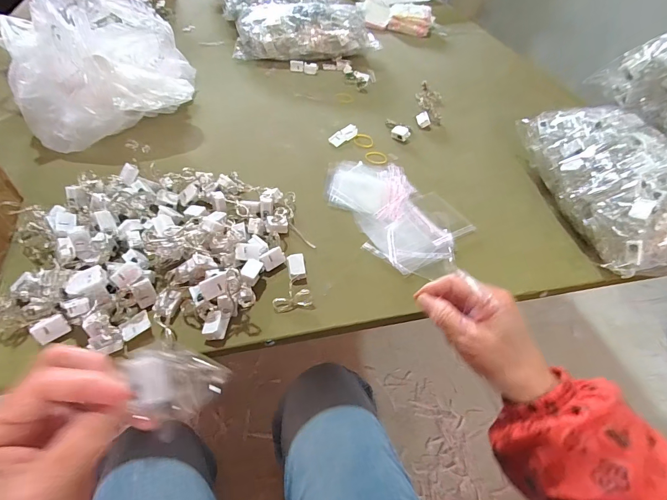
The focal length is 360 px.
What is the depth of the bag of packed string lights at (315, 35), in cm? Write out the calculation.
Endpoints: (235, 44), (380, 44)
True size ~ 31.5 cm
Size in the image = 380 - 235 = 145 px
Depth = focal length * true size / size in the image = 360 * 31.5 / 145 = 78.2 cm
